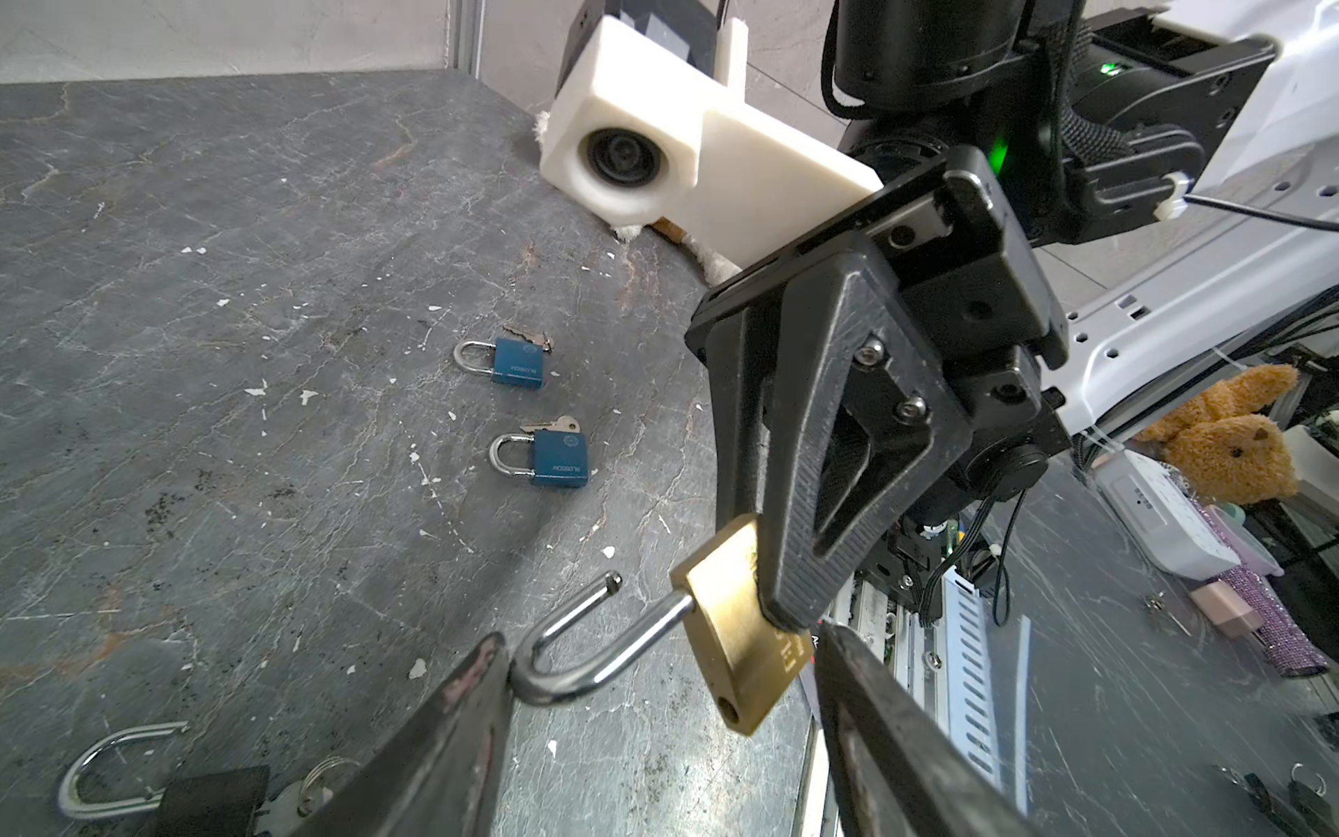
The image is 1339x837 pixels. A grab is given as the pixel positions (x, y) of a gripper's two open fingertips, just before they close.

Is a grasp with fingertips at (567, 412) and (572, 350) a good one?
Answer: No

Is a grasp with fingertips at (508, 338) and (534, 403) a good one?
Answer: Yes

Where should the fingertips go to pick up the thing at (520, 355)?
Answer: [[476, 362], [553, 375]]

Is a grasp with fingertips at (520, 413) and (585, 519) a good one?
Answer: Yes

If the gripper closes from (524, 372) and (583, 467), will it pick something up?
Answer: No

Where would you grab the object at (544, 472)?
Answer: [[534, 502], [543, 424]]

